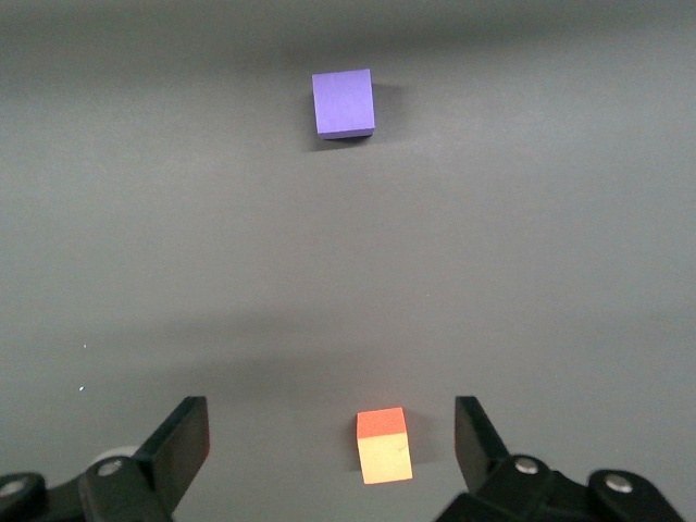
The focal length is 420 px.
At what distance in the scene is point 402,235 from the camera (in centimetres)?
52.1

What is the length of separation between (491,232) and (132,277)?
0.458 metres

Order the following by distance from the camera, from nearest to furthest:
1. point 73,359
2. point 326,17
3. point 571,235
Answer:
point 326,17 < point 571,235 < point 73,359

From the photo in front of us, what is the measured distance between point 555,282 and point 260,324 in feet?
1.242

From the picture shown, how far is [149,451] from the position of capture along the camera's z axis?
0.382 ft

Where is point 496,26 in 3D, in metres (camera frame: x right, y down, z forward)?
(0.167, -0.271, 0.479)

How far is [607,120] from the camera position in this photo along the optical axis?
1.618ft

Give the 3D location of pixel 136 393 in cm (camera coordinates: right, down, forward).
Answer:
(-29.0, 17.7, 56.5)

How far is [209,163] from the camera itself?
1.679 ft

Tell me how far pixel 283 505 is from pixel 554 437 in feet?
1.264

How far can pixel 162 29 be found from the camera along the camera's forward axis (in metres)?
0.487

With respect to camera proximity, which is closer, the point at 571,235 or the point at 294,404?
the point at 571,235

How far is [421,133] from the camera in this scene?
1.642 ft

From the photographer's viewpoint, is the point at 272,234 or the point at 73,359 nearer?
the point at 272,234

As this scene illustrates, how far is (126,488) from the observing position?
9.9 centimetres

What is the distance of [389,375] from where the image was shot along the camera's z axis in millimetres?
553

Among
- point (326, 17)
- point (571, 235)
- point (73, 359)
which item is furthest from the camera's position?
point (73, 359)

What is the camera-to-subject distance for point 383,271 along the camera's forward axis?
0.529 metres

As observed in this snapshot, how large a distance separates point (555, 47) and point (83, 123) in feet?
1.861

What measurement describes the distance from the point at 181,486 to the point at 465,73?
49.8 centimetres

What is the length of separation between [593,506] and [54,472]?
72.3 centimetres

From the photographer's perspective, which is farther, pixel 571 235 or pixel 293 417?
pixel 293 417

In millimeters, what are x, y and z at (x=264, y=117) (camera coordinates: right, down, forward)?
(-103, -173, 501)
